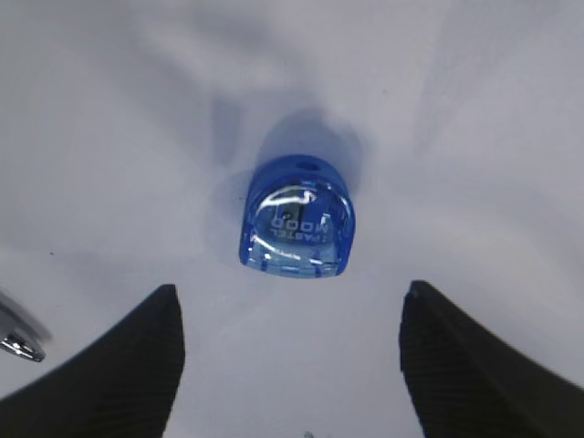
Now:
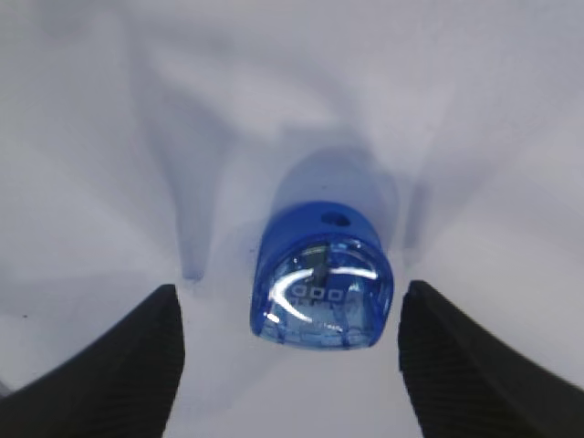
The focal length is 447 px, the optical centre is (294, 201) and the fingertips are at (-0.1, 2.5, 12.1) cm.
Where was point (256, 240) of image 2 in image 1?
[243, 188]
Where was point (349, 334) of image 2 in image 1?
[322, 267]
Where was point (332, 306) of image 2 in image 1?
[304, 236]
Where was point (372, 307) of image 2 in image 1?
[338, 239]
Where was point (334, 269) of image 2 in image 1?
[306, 205]
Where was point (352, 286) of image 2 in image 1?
[321, 220]
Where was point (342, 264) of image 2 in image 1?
[312, 201]
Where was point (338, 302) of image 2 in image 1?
[309, 232]
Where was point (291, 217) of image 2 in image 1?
[272, 167]
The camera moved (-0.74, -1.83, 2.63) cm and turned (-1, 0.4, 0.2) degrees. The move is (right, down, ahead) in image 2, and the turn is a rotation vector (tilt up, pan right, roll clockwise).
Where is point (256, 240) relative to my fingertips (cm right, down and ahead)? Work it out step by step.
Match in image 1: (243, 188)
Lens distortion: small
Without the rotation = (243, 188) rotated by (1, -0.4, -0.2) degrees = (240, 180)
Disparity in y = 180 - 240 = -60 px
Pixels from centre = 180 - 201 = -21 px
Depth = (focal length * move down - pixels from centre * move ahead) / disparity = (447 * (-1.83) - (-21) * 2.63) / (-60) = (-818.01 - (-55.23)) / (-60) = -762.78 / (-60) = 12.7 cm
Right of the camera = (x - centre x) * depth / focal length = (256 - 294) * 12.7 / 447 = -1.1 cm
Down from the camera = (y - centre y) * depth / focal length = (240 - 201) * 12.7 / 447 = 1.1 cm
Offset = (right, down, depth) - fingertips = (-1.1, 1.1, 12.7) - (-0.1, 2.5, 12.1) = (-1.0, -1.4, 0.6) cm
Is that point where the fingertips would close? maybe
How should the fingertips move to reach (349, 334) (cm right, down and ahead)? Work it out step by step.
Match in image 1: (322, 267)
Lens distortion: small
Without the rotation = (322, 267) rotated by (1, -0.4, -0.2) degrees = (319, 259)
Disparity in y = 259 - 334 = -75 px
Pixels from centre = 259 - 201 = 58 px
Depth = (focal length * move down - pixels from centre * move ahead) / disparity = (447 * (-1.83) - 58 * 2.63) / (-75) = (-818.01 - 152.54) / (-75) = -970.55 / (-75) = 12.9 cm
Right of the camera = (x - centre x) * depth / focal length = (349 - 294) * 12.9 / 447 = 1.6 cm
Down from the camera = (y - centre y) * depth / focal length = (334 - 201) * 12.9 / 447 = 3.8 cm
Offset = (right, down, depth) - fingertips = (1.6, 3.8, 12.9) - (-0.1, 2.5, 12.1) = (1.7, 1.3, 0.8) cm
Is that point where the fingertips would close? maybe
